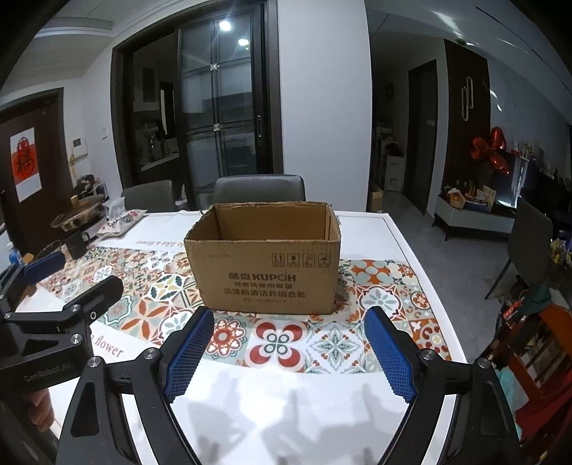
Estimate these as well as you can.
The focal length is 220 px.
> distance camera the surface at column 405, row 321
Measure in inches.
13.4in
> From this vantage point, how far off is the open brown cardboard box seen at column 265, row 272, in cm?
32.1cm
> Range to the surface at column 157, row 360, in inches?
2.7in
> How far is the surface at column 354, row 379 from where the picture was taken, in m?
0.261m
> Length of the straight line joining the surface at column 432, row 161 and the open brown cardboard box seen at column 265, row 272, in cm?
285.3cm
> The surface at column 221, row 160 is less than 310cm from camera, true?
yes
